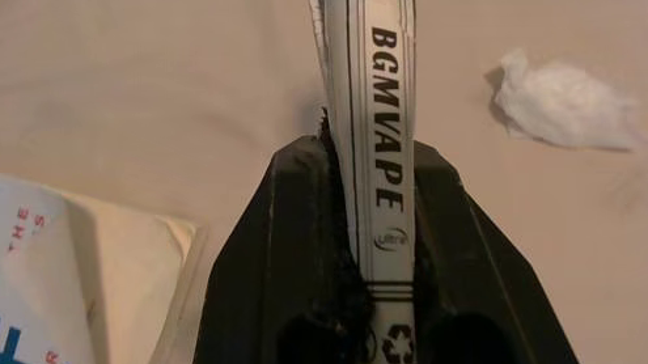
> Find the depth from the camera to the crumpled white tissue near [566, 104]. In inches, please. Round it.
10 inches
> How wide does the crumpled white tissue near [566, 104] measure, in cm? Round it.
4 centimeters
